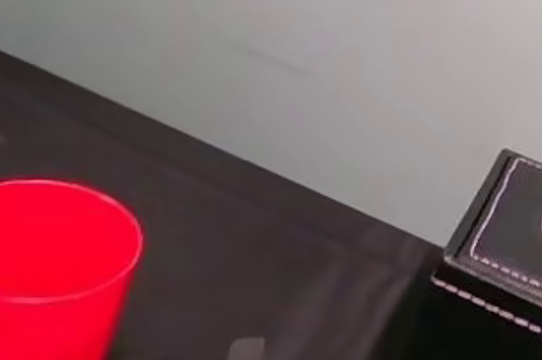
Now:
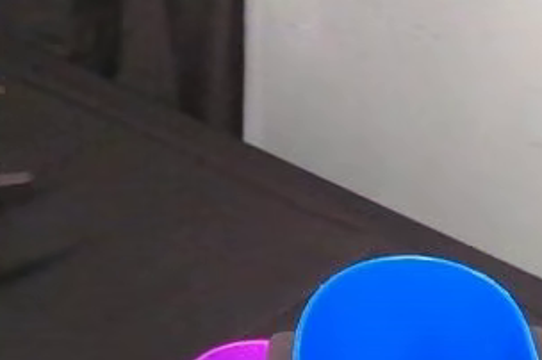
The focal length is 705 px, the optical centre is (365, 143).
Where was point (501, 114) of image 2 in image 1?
[181, 4]
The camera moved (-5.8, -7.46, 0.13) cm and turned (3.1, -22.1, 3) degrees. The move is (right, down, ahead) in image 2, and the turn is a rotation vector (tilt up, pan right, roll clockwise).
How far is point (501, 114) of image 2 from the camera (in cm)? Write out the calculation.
Same point in image 1: (181, 4)
Lens distortion: small
Corrected for the turn = (181, 4) rotated by (-3.1, 22.1, -3) degrees = (452, 49)
Parallax in y = 49 - 114 = -65 px
Pixels from centre = 49 - 143 = -94 px
Depth = (focal length × move down - pixels from centre × move ahead) / parallax = (705 × (-7.46) - (-94) × 0.13) / (-65) = (-5259.3 - (-12.22)) / (-65) = -5247.08 / (-65) = 80.7 cm
